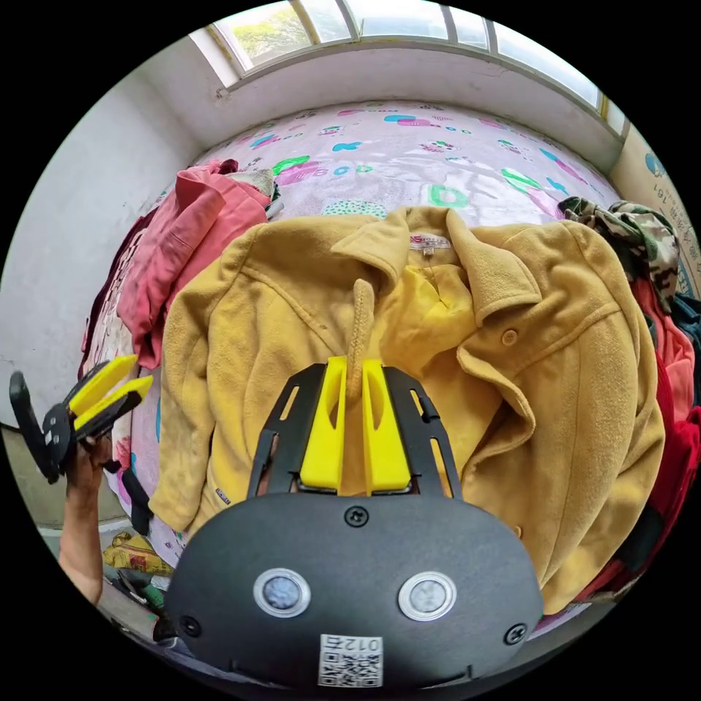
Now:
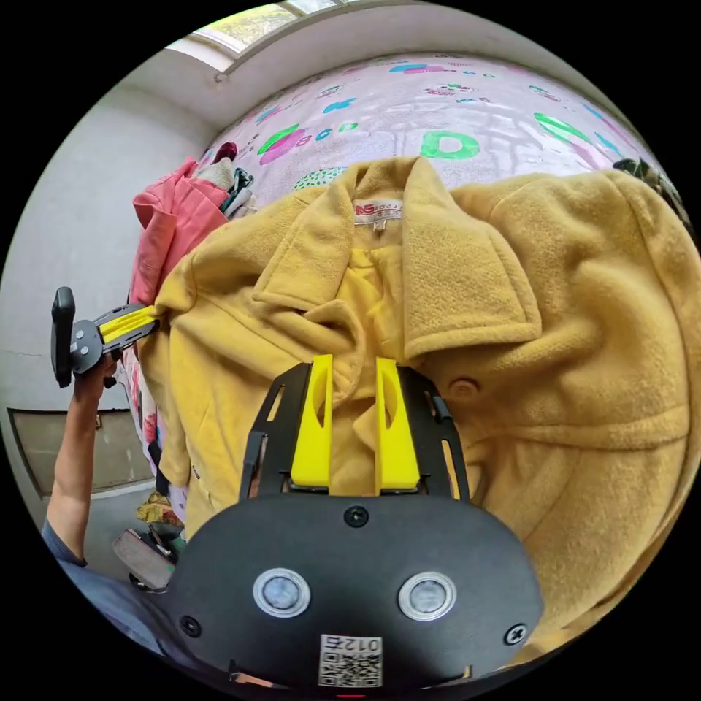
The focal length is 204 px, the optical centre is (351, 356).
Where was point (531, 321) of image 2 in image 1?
[537, 293]
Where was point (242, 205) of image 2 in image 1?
[275, 214]
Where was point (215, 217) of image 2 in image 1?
[259, 216]
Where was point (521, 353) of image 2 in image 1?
[535, 307]
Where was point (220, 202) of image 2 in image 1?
[264, 204]
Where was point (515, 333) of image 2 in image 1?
[531, 298]
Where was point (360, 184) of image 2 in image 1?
[409, 217]
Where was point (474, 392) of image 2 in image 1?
[513, 336]
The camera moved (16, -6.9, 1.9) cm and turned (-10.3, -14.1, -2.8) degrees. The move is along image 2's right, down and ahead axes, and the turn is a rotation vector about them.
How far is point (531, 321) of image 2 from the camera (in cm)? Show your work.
Match in image 1: (537, 293)
Lens distortion: too large to triangulate
Depth ≈ 8.3 cm
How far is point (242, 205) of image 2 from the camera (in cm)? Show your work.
Match in image 1: (275, 214)
Lens distortion: too large to triangulate
Depth ≈ 32.1 cm
